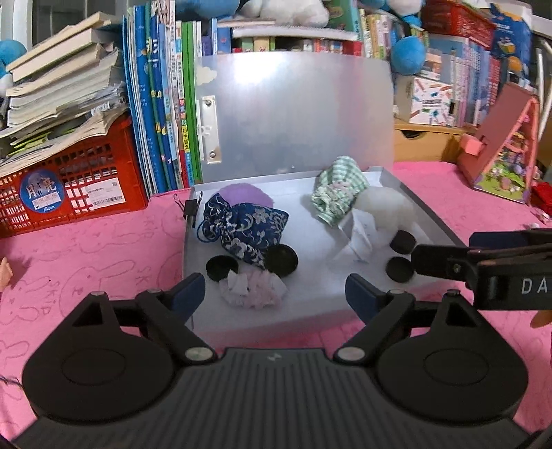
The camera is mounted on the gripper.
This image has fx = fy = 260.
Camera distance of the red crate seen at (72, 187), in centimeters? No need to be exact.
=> 31 cm
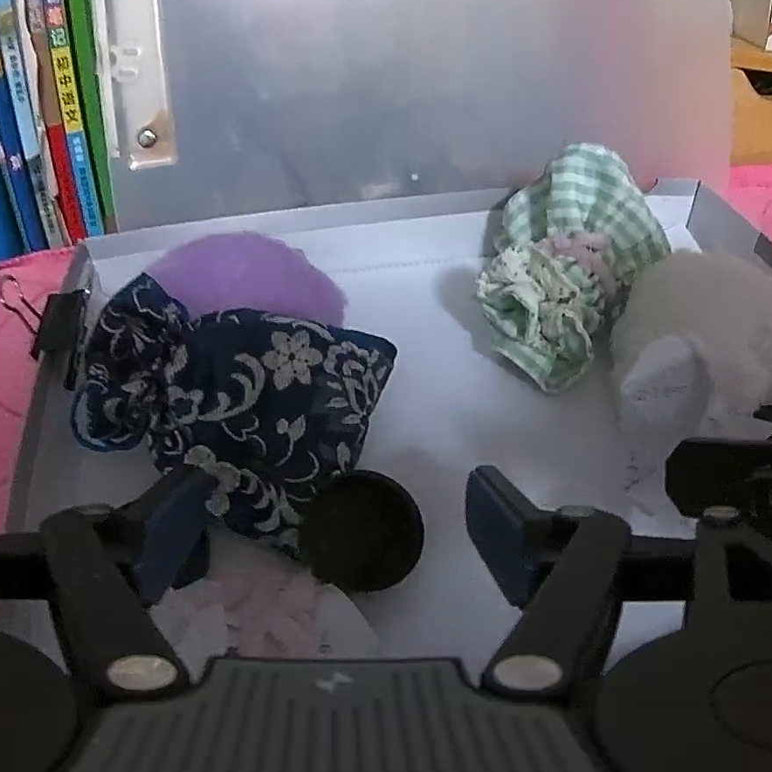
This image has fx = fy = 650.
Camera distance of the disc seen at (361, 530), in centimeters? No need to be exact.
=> 17 cm
